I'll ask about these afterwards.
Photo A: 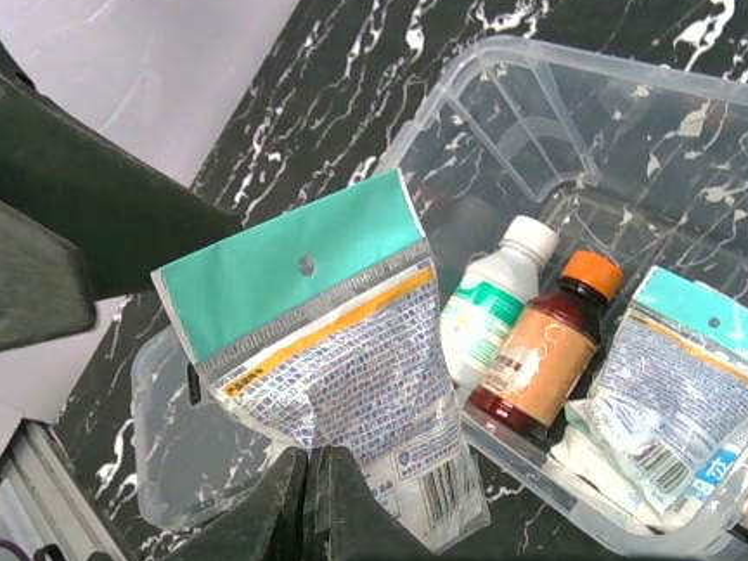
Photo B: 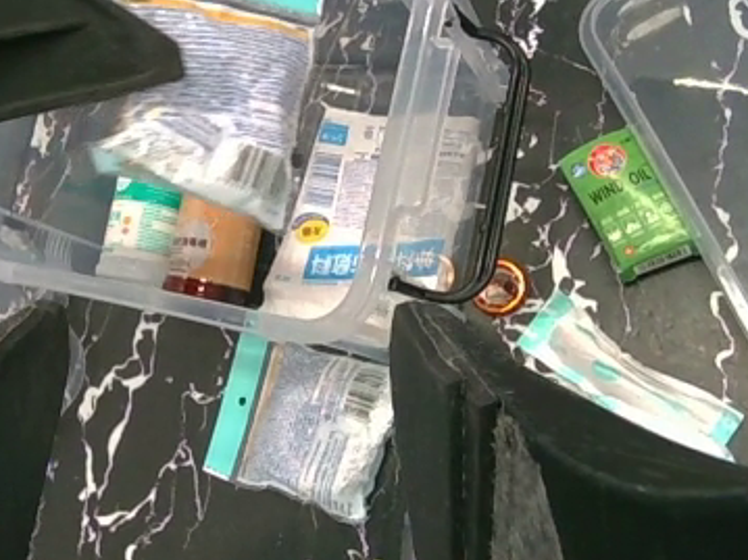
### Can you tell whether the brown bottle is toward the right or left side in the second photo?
left

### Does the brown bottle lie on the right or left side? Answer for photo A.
right

